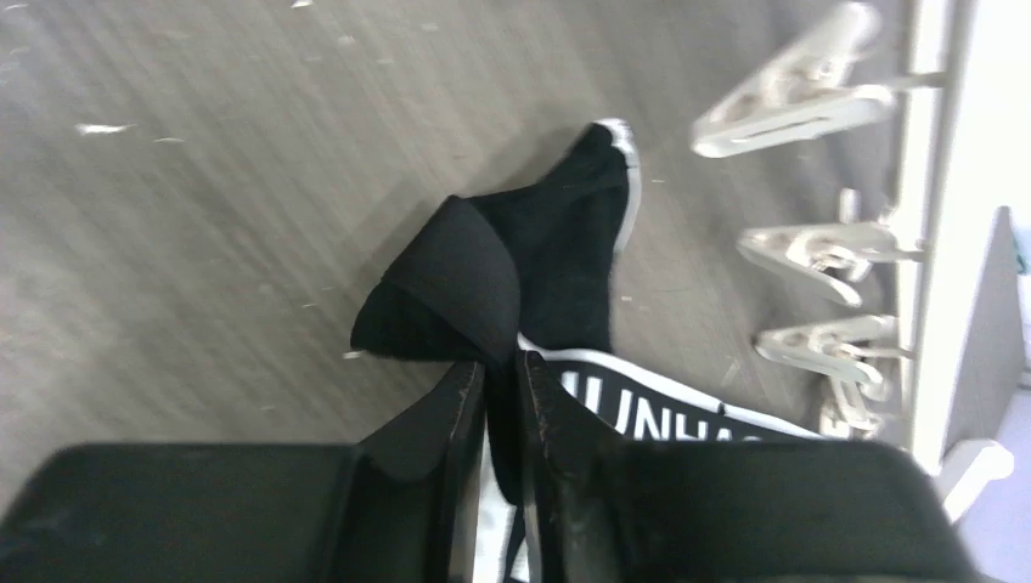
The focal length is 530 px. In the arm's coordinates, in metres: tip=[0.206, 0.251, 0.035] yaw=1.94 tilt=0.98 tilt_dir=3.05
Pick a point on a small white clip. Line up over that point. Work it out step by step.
Small white clip: pixel (789, 103)
Where the gripper would land: (457, 351)
Gap right in the image ≈ 0.064 m
Gap up in the image ≈ 0.072 m
Image right, in the arm's axes = (cos(yaw), sin(yaw)) = (cos(1.94), sin(1.94)) = (-0.361, 0.933)
Image up, in the arm's axes = (-sin(yaw), cos(yaw)) = (-0.933, -0.361)
Move = gap right * image right + gap up * image up = 0.064 * (-0.361, 0.933) + 0.072 * (-0.933, -0.361) = (-0.090, 0.034) m
Target = tip + move = (0.206, 0.251) + (-0.090, 0.034) = (0.116, 0.285) m
Distance to move = sqrt((-0.090)^2 + 0.034^2) = 0.096 m
Lined up to begin with (within 0.02 m)? 0.096 >= 0.02, so no
